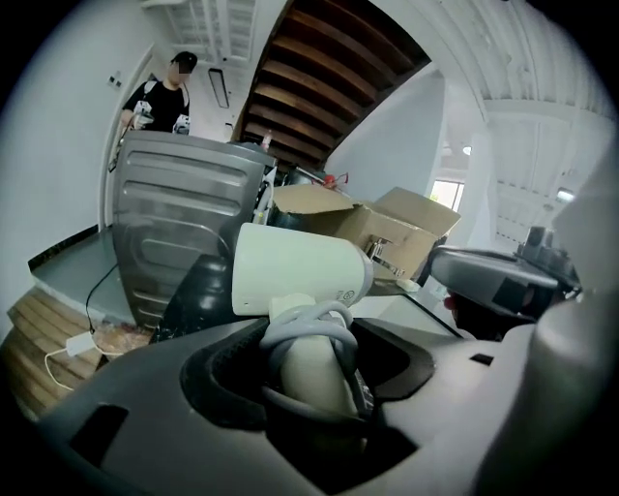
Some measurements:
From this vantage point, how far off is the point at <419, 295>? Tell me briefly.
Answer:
The camera is separated from the point at <419, 295> by 54.9 centimeters.
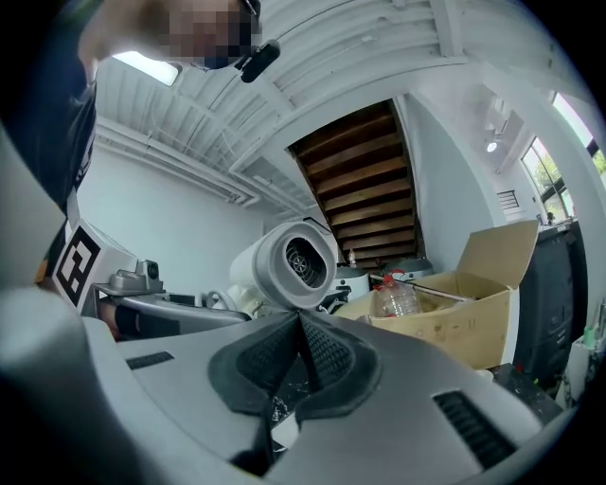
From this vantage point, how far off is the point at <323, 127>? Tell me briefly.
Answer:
The camera is separated from the point at <323, 127> by 141.9 centimeters.
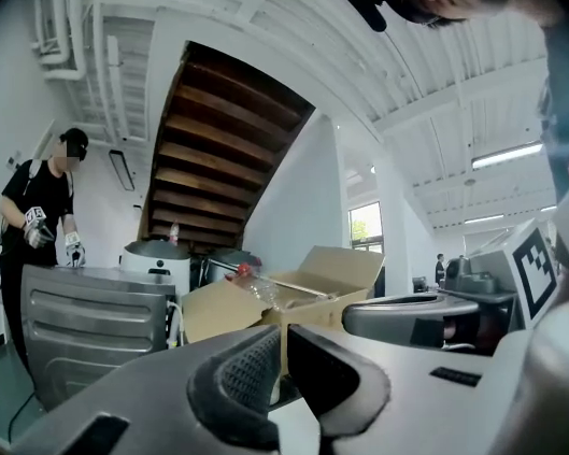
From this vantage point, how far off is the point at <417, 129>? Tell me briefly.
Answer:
The camera is separated from the point at <417, 129> by 154.4 centimeters.
